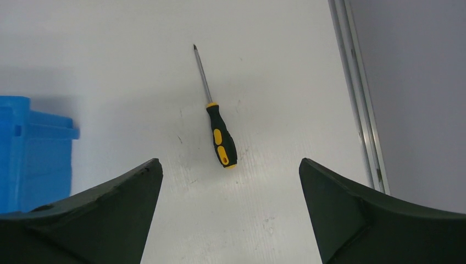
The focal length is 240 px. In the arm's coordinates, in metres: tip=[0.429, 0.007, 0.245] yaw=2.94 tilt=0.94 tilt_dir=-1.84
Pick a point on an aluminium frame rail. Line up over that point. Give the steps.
Aluminium frame rail: pixel (358, 93)
Spot straight below the gripper: (219, 154)
Error right in the image ≈ 0.243 m
Error up in the image ≈ 0.104 m
Image right, in the arm's axes = (cos(yaw), sin(yaw)) = (cos(2.94), sin(2.94)) = (-0.980, 0.200)
Image up, in the arm's axes = (-sin(yaw), cos(yaw)) = (-0.200, -0.980)
Move = error right × image right + error up × image up = 0.243 × (-0.980, 0.200) + 0.104 × (-0.200, -0.980) = (-0.259, -0.053) m
Target = tip + move = (0.429, 0.007) + (-0.259, -0.053) = (0.170, -0.046) m
Distance to move = √((-0.259)² + (-0.053)²) = 0.264 m
Lined up before the move (within 0.02 m)? 0.264 ≥ 0.02, so no
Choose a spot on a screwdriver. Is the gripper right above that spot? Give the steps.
Screwdriver: pixel (220, 138)
Spot straight below the gripper: (219, 154)
Error right in the image ≈ 0.000 m
Error up in the image ≈ 0.024 m
Image right, in the arm's axes = (cos(yaw), sin(yaw)) = (cos(2.94), sin(2.94)) = (-0.980, 0.200)
Image up, in the arm's axes = (-sin(yaw), cos(yaw)) = (-0.200, -0.980)
Move = error right × image right + error up × image up = 0.000 × (-0.980, 0.200) + 0.024 × (-0.200, -0.980) = (-0.005, -0.024) m
Target = tip + move = (0.429, 0.007) + (-0.005, -0.024) = (0.424, -0.017) m
Distance to move = √((-0.005)² + (-0.024)²) = 0.025 m
Lined up (within 0.02 m)? 0.025 ≥ 0.02, so no
